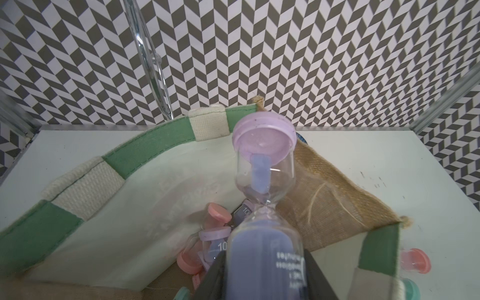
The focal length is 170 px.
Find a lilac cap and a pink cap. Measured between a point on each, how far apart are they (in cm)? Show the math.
Lilac cap: at (220, 232), depth ~ 22.6 cm
Pink cap: at (217, 211), depth ~ 27.3 cm
Difference across the image ~ 1.8 cm
Depth difference = 27.3 - 22.6 = 4.7 cm
Straight-line distance = sqrt(difference across the image**2 + depth difference**2) = sqrt(1.8**2 + 4.7**2) = 5.0 cm
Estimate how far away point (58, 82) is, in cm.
36.7
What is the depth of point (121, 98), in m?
0.414
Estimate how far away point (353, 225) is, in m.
0.171
